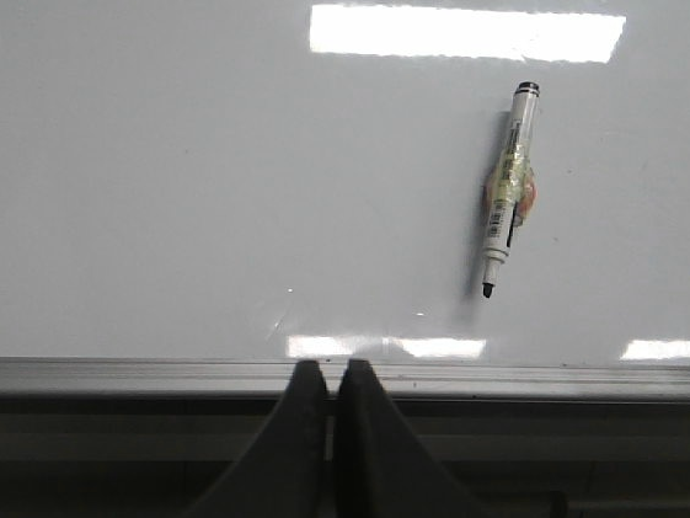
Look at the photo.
Comparing point x=219, y=325 and point x=541, y=105, the smaller distance from the camera belongs to point x=219, y=325.
The direct distance between point x=392, y=4 and point x=541, y=105 works out to twelve centimetres.
In this image, the depth of point x=563, y=405 is roughly thirty-six centimetres.
Of the pair point x=241, y=39 and point x=110, y=375, the one farther out is point x=241, y=39.
In camera coordinates, point x=392, y=4 has a depth of thirty-nine centimetres.
The camera depth at point x=138, y=447 is thirty-five centimetres.
